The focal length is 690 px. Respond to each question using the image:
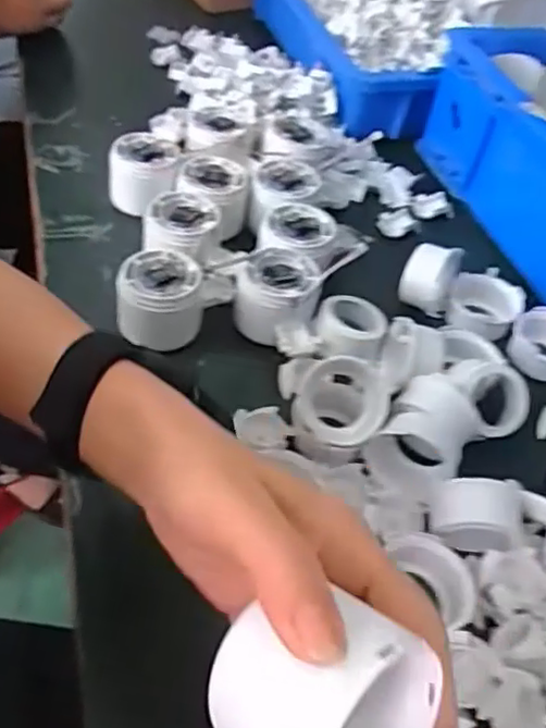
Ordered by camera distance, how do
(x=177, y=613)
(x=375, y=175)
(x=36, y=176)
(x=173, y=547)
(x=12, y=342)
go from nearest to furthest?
1. (x=173, y=547)
2. (x=12, y=342)
3. (x=177, y=613)
4. (x=36, y=176)
5. (x=375, y=175)

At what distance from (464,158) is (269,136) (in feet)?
0.612

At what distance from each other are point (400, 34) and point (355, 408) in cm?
46.7

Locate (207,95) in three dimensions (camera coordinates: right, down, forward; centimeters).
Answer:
(-6.8, -27.2, 69.2)

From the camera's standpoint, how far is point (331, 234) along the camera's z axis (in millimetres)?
533

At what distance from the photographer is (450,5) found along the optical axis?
71.0 cm

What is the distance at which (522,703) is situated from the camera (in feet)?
1.124

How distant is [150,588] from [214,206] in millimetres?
301

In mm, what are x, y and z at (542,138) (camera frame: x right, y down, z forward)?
(202, -171, 539)

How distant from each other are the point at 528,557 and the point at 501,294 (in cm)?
22.9

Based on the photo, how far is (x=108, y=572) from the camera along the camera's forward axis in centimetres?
53.8

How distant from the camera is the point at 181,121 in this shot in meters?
0.680

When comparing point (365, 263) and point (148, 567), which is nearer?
point (148, 567)

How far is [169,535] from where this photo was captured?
0.267 metres

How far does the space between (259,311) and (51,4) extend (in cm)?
44.9

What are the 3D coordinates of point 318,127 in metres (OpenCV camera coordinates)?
(0.040, -0.216, 0.634)

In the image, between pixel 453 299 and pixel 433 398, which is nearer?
pixel 433 398

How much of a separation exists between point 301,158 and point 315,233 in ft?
0.313

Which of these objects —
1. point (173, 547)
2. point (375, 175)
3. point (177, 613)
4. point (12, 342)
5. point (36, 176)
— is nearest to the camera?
point (173, 547)

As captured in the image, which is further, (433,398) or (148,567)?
(148,567)

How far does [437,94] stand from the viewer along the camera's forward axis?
660 mm

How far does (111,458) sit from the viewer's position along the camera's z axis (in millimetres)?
283

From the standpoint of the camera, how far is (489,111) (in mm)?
596
